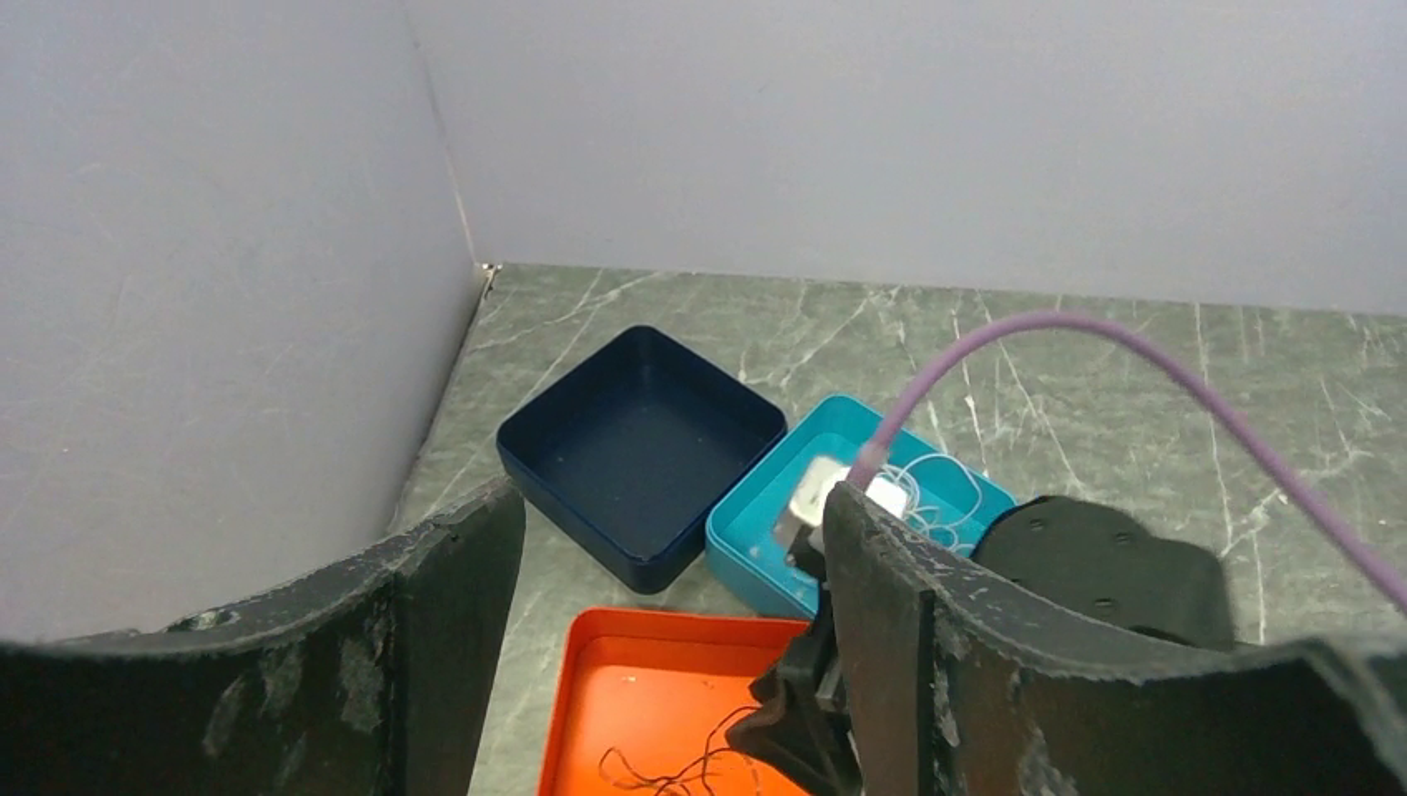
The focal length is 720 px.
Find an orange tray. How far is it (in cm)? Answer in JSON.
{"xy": [661, 667], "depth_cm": 52.6}
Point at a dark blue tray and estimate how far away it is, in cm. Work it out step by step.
Location: (628, 448)
Edge pixels: (565, 530), (709, 363)
Span in pixels = √((709 - 565)² + (530 - 363)²) = 221 px
Physical span ≈ 19.8 cm
Depth = focal length · physical span / span in pixels = 720 · 19.8 / 221 = 64.5 cm
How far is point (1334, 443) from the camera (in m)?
0.662
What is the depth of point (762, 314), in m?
0.766
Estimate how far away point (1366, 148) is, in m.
0.642
